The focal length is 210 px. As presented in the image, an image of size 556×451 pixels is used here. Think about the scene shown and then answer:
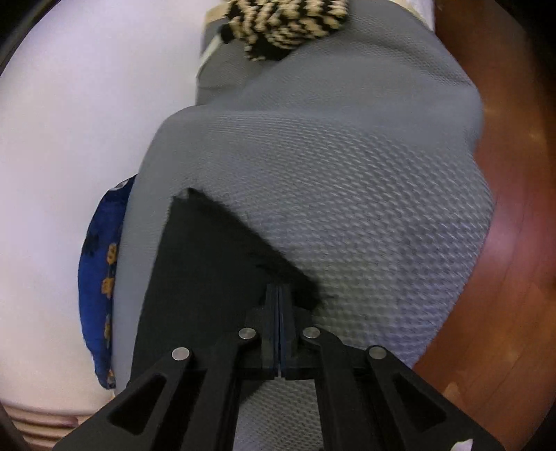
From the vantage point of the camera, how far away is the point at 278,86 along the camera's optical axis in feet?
0.85

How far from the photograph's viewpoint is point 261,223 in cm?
14.5

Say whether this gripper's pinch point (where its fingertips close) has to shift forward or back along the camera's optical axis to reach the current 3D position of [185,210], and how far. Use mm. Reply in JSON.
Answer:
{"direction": "forward", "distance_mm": 60}

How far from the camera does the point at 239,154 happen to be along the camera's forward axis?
0.17 metres

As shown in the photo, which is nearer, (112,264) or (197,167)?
(197,167)

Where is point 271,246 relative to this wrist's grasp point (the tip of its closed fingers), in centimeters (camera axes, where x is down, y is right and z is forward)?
(-2.9, -0.5, 0.7)

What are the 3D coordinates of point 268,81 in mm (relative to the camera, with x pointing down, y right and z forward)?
(-246, -14, 280)

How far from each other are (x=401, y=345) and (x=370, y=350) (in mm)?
34

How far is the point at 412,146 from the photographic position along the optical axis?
0.295 ft

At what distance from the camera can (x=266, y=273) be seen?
0.12 m

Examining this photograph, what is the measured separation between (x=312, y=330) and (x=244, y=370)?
3.0cm

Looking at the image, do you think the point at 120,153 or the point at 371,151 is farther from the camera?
the point at 120,153

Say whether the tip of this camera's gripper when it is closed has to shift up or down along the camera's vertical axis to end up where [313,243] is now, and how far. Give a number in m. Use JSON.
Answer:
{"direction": "up", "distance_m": 0.031}

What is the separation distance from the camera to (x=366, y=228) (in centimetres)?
10.1

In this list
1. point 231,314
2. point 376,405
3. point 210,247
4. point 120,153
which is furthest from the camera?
point 120,153

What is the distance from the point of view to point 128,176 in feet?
1.44

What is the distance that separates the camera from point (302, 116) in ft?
0.46

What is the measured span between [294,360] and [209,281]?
0.322 ft

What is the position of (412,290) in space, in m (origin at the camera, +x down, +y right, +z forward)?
(0.026, 0.062, 0.081)

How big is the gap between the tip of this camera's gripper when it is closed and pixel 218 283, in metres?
0.04

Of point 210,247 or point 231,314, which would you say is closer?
point 231,314

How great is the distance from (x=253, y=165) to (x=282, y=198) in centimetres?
4.4

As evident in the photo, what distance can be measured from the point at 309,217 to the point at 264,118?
4.12 inches

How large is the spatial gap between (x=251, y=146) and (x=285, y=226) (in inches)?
3.19

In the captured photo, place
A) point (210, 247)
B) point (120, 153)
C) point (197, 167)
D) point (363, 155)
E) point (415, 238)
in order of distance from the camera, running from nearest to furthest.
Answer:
point (415, 238)
point (363, 155)
point (210, 247)
point (197, 167)
point (120, 153)

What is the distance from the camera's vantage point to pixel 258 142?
16.3 cm

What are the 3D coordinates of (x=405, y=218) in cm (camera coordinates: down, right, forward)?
(-0.8, 6.1, 8.9)
